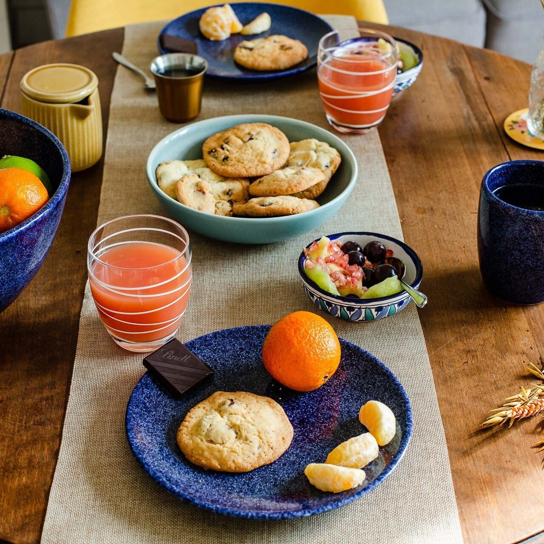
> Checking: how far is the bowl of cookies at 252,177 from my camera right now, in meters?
Roughly 0.886 meters from the viewpoint.
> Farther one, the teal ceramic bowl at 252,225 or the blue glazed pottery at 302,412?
Looks like the teal ceramic bowl.
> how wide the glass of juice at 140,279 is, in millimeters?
My estimate is 80 millimeters.
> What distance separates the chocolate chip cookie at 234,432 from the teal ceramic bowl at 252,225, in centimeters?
Estimated: 21.8 centimeters.
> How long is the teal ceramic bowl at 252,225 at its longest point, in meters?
0.188 meters end to end.
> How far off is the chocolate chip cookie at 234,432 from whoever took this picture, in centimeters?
Roughly 66.8 centimeters from the viewpoint.
